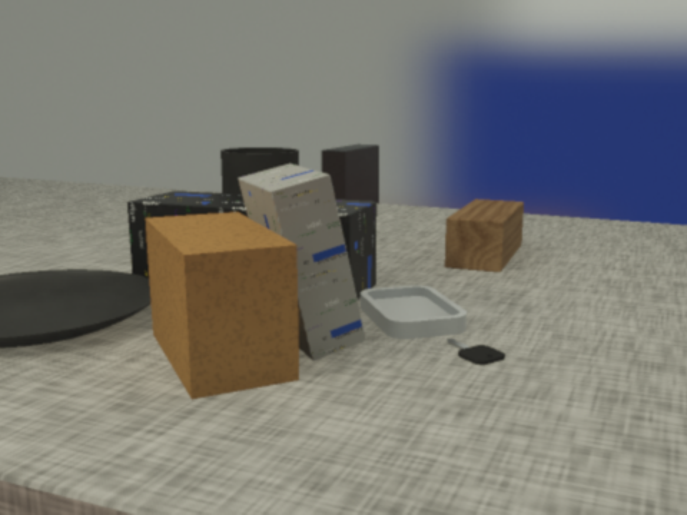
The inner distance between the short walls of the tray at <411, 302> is 8.2 cm.
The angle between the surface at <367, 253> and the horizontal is 90°.
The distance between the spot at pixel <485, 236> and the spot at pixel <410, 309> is 16.8 cm.
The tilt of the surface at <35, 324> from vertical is 90°.
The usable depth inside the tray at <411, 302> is 0.8 cm.
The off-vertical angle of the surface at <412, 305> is 90°.
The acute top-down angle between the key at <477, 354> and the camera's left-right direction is 59°.
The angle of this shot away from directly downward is 77°.
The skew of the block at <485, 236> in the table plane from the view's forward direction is 22°.
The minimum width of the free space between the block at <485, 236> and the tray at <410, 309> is 11.8 cm.
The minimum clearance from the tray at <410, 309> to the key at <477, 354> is 1.3 cm.
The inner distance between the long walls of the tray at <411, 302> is 5.2 cm.
